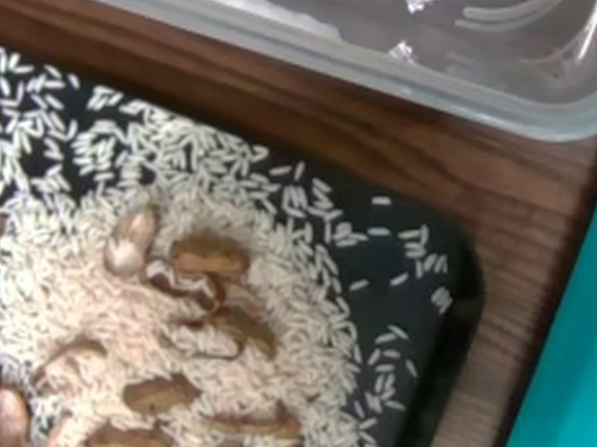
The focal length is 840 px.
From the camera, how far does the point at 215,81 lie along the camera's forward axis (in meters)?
0.279

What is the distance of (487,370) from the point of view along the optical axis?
0.270 metres

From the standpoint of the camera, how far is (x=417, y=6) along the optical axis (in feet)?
0.810

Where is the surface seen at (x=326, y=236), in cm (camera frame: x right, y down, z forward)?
(1.0, 0.4, 27.4)

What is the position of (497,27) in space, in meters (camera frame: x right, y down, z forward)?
(0.059, -0.058, 0.246)

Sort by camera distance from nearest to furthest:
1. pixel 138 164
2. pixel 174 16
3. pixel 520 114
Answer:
pixel 520 114, pixel 174 16, pixel 138 164

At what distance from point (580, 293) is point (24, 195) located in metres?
0.185

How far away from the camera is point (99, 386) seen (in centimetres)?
29.8

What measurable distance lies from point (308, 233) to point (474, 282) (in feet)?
0.181

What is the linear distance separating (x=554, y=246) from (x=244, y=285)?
0.101 metres

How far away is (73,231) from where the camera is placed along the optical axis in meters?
0.297

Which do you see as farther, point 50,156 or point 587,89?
point 50,156

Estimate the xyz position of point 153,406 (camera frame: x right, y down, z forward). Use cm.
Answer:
(-4.6, 6.1, 29.1)

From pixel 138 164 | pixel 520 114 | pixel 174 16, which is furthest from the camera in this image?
pixel 138 164

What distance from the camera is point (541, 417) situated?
0.265m

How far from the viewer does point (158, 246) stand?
0.287m

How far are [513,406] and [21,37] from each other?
19.9cm

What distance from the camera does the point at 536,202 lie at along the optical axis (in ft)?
0.837

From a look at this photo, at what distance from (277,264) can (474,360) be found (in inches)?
2.80

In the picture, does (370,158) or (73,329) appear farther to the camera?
(73,329)

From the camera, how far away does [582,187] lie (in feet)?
0.820

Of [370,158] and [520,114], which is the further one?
[370,158]

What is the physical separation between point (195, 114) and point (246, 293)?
59 mm
